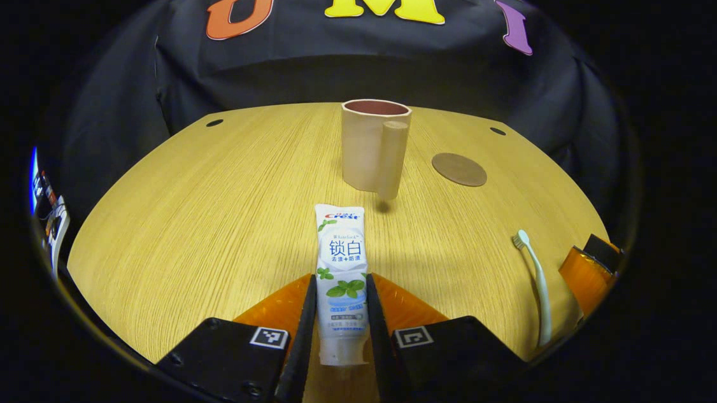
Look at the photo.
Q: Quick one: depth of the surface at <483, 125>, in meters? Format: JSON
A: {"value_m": 0.461}
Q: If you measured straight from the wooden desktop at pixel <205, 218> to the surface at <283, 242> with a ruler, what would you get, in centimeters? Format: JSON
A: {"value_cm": 10.8}
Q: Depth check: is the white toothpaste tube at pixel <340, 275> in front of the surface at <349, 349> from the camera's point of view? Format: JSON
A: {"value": false}
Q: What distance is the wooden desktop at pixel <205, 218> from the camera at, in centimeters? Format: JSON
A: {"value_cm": 18.4}
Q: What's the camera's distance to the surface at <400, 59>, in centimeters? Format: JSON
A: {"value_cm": 42.2}
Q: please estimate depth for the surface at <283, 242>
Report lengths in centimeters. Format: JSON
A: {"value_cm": 17.5}
